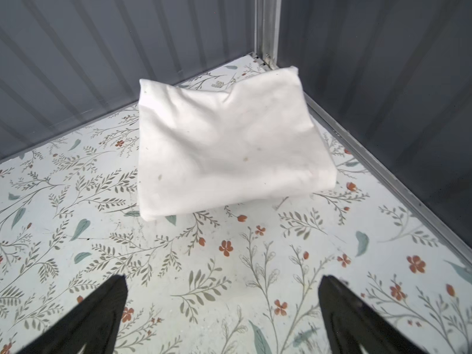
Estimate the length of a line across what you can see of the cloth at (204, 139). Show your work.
Physical size ≈ 25.4 cm
Edges: (139, 151), (312, 121)
Size in the image = sqrt((312 - 139)^2 + (151 - 121)^2) = 176 px
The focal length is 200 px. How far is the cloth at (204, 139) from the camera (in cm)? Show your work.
Depth = focal length * physical size / size in the image = 200 * 25.4 / 176 = 28.9 cm
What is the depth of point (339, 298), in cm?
8.0
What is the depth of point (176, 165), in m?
0.265
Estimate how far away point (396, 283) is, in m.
0.198
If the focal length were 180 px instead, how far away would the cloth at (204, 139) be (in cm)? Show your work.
Depth = focal length * physical size / size in the image = 180 * 25.4 / 176 = 26.0 cm
